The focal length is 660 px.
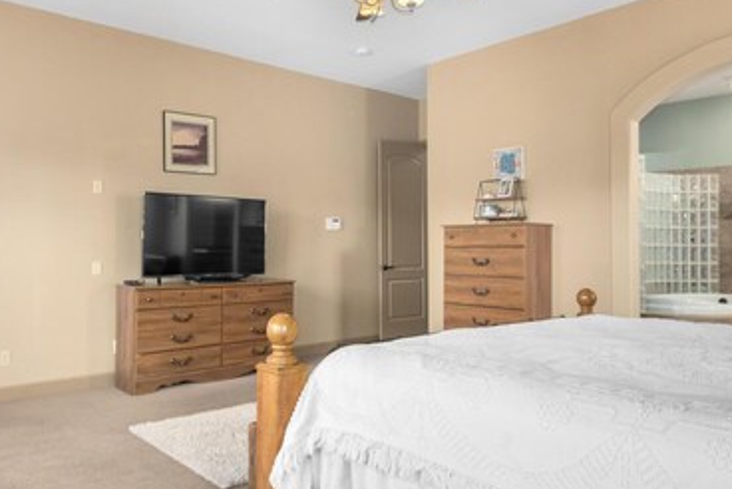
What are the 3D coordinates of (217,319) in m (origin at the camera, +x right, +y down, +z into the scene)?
(-1.20, 0.59, 5.25)

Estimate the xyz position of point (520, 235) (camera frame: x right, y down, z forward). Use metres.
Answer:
(1.11, -0.08, 4.85)

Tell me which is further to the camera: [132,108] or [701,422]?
[132,108]

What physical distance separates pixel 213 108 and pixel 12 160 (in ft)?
5.80

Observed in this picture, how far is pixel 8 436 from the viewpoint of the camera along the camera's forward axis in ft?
12.4

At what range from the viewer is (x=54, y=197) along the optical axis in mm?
4749

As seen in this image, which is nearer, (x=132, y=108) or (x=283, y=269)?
(x=132, y=108)

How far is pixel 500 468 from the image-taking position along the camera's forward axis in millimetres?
1533

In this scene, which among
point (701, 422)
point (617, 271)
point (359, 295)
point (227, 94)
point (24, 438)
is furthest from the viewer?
point (359, 295)

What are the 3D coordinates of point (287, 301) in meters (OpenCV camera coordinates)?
(-0.70, 0.48, 5.74)

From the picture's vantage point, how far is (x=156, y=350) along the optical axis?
4.89 meters

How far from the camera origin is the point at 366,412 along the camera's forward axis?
6.08 ft

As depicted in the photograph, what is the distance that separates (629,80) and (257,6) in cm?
269

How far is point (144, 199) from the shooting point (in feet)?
16.5

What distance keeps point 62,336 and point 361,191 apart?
3349mm

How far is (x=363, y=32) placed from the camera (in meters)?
5.21

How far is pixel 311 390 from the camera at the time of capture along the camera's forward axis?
2.01 m

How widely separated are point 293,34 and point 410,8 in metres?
2.28

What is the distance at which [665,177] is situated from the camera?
650cm

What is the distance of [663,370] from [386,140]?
560cm

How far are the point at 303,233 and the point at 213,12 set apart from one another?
245 cm

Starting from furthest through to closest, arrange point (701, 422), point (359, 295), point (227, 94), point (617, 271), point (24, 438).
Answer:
1. point (359, 295)
2. point (227, 94)
3. point (617, 271)
4. point (24, 438)
5. point (701, 422)

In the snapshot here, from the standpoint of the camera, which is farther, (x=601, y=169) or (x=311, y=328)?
(x=311, y=328)
